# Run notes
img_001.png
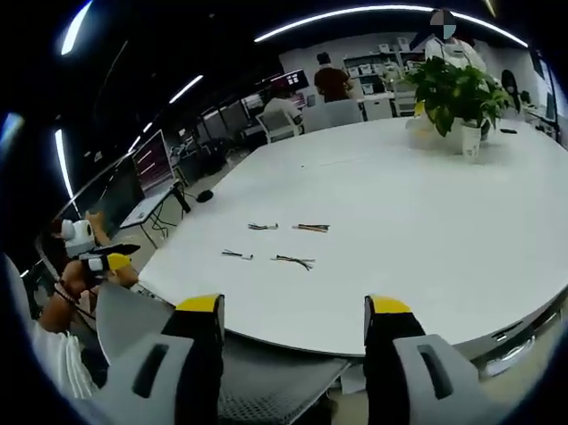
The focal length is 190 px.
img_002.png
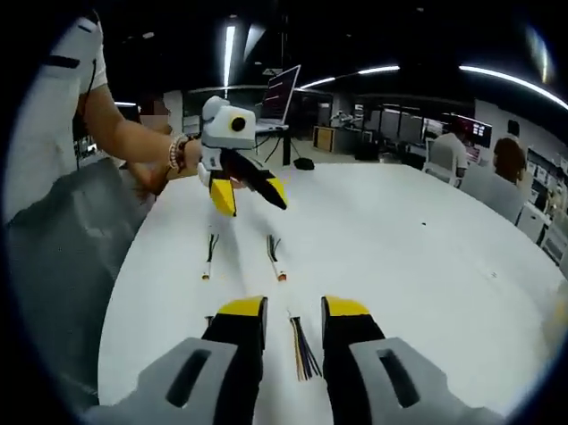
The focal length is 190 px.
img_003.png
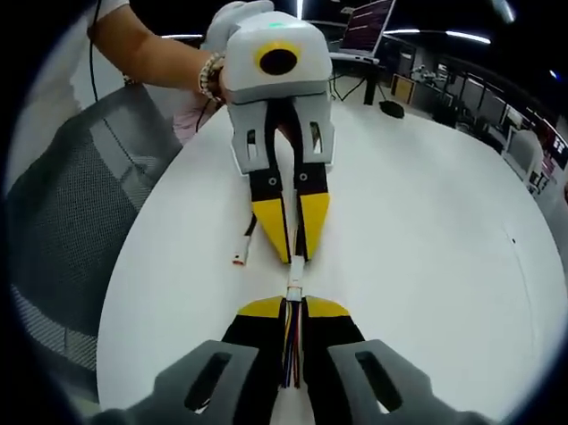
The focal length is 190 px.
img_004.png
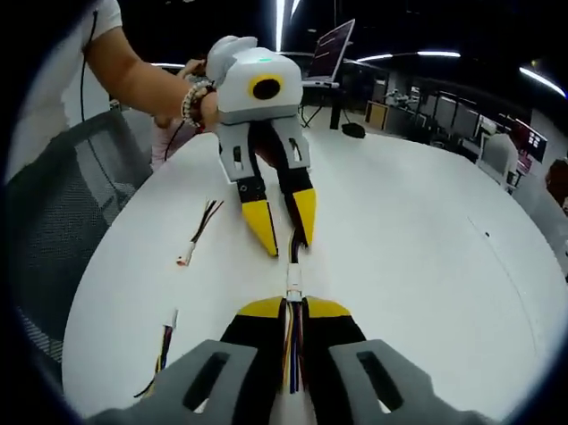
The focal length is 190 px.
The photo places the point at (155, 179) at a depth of 11.7 in.
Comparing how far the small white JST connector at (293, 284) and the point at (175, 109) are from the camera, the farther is the point at (175, 109).
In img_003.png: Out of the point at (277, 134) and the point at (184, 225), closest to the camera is the point at (184, 225).
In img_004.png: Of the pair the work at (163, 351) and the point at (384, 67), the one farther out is the point at (384, 67).
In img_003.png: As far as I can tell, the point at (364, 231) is 6.8 in from the camera.
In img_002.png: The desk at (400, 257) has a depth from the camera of 10.0 in.
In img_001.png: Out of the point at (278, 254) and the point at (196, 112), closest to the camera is the point at (278, 254).
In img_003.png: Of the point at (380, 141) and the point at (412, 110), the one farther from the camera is the point at (412, 110).
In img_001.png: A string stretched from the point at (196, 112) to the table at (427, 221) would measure 228.3 in.
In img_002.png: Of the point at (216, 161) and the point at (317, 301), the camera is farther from the point at (216, 161).
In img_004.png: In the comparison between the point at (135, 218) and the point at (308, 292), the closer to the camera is the point at (308, 292).
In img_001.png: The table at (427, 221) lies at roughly 11.1 in from the camera.
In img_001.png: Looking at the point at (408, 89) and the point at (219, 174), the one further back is the point at (219, 174).
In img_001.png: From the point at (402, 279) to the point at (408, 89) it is 116.7 in.
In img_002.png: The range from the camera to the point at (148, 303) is 6.8 in.
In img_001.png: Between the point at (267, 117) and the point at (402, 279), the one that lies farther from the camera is the point at (267, 117).
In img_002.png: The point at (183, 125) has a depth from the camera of 186.7 in.
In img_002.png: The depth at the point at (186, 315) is 6.6 in.
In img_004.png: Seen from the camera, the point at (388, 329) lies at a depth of 4.3 in.
